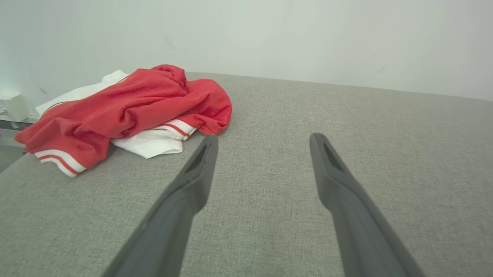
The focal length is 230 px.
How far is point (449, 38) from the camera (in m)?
0.55
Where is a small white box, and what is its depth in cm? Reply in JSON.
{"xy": [7, 101], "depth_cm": 70.2}
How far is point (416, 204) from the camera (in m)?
0.22
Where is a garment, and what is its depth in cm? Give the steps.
Position in the image: (154, 100)
Endpoints: (25, 146), (222, 88)
Apparent span = sqrt((222 - 25)^2 + (146 - 88)^2) = 205 px
True span: about 23.0 cm
Distance = focal length * true span / apparent span = 230 * 23.0 / 205 = 25.8 cm
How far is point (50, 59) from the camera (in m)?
0.67
